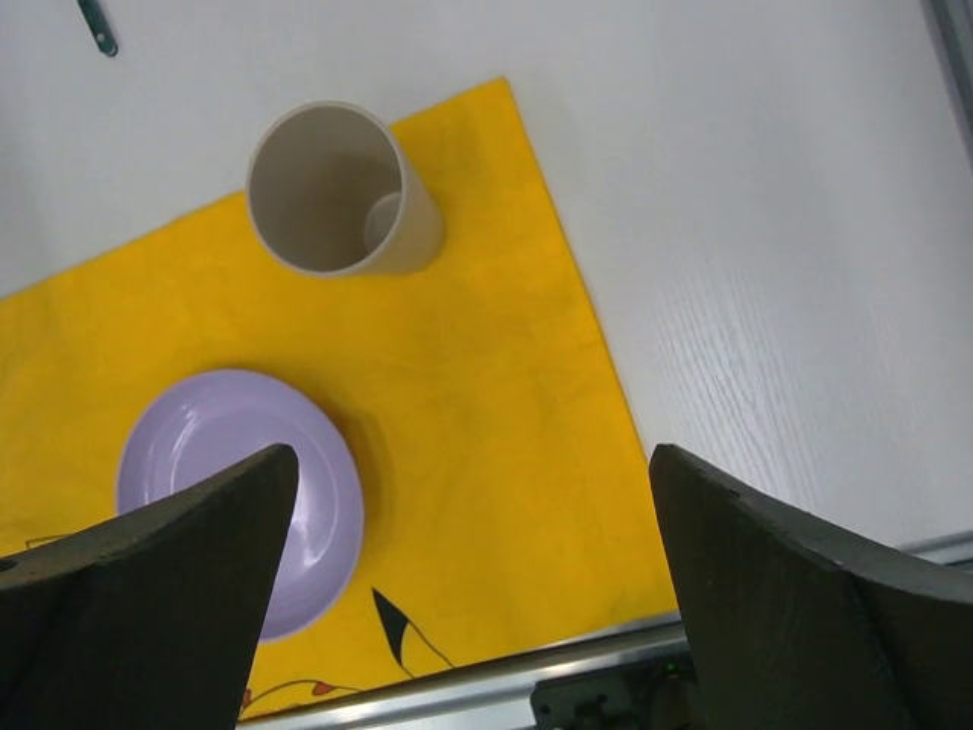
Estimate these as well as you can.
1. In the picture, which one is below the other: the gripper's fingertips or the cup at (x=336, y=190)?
the gripper's fingertips
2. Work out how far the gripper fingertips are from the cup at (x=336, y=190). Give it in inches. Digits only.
11.0
